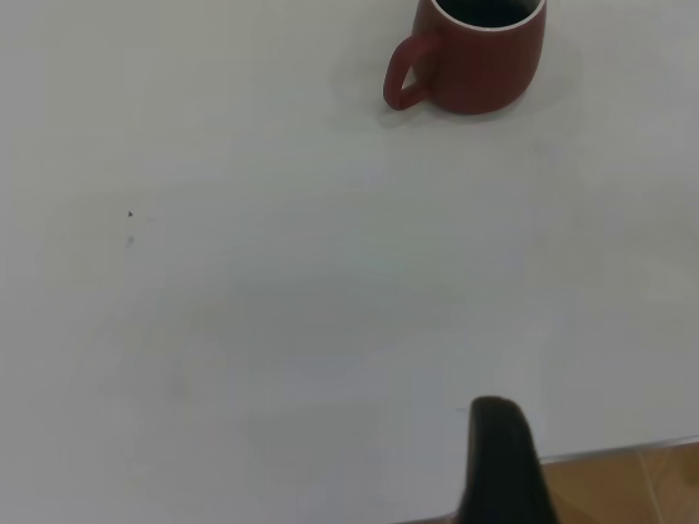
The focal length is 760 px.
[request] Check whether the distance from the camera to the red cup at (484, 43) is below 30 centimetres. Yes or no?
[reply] No
